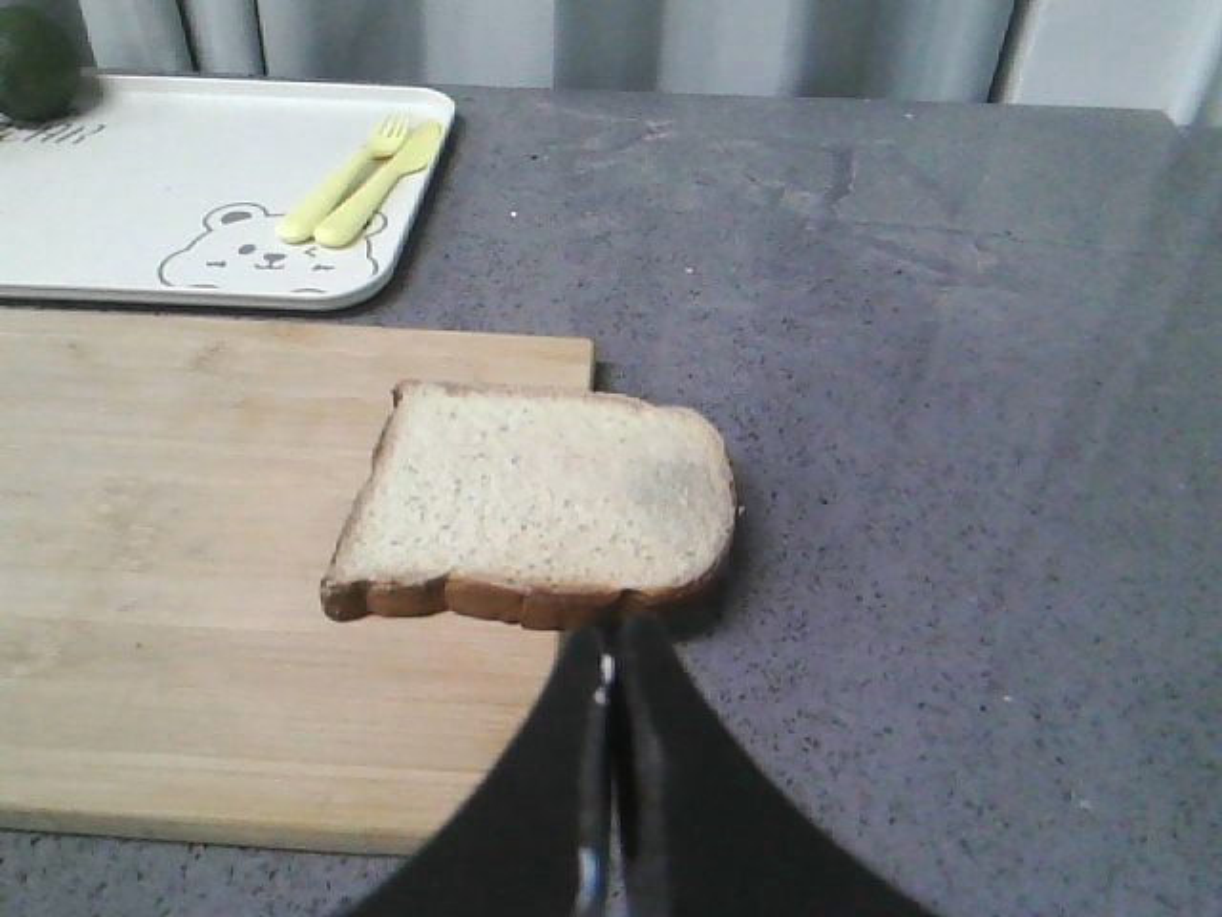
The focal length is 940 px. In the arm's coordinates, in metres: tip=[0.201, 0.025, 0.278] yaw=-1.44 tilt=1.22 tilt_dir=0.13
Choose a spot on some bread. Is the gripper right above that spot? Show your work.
Bread: at (537, 507)
Where the gripper would land: below the image
Gap right in the image ≈ -0.030 m
Gap up in the image ≈ 0.171 m
Image right, in the arm's axes = (cos(yaw), sin(yaw)) = (cos(-1.44), sin(-1.44)) = (0.130, -0.991)
Image up, in the arm's axes = (-sin(yaw), cos(yaw)) = (0.991, 0.130)
Move = gap right × image right + gap up × image up = -0.030 × (0.130, -0.991) + 0.171 × (0.991, 0.130) = (0.166, 0.052) m
Goal = tip + move = (0.201, 0.025) + (0.166, 0.052) = (0.367, 0.077) m
Distance to move = √(0.166² + 0.052²) = 0.174 m
Lined up (within 0.02 m)? 0.174 ≥ 0.02, so no
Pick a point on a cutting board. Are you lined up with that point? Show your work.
Cutting board: at (184, 457)
Where the gripper would land: below the image
Gap right in the image ≈ -0.174 m
Gap up in the image ≈ 0.213 m
Image right, in the arm's axes = (cos(yaw), sin(yaw)) = (cos(-1.44), sin(-1.44)) = (0.130, -0.991)
Image up, in the arm's axes = (-sin(yaw), cos(yaw)) = (0.991, 0.130)
Move = gap right × image right + gap up × image up = -0.174 × (0.130, -0.991) + 0.213 × (0.991, 0.130) = (0.188, 0.200) m
Goal = tip + move = (0.201, 0.025) + (0.188, 0.200) = (0.389, 0.225) m
Distance to move = √(0.188² + 0.200²) = 0.274 m
Lined up (within 0.02 m)? 0.274 ≥ 0.02, so no
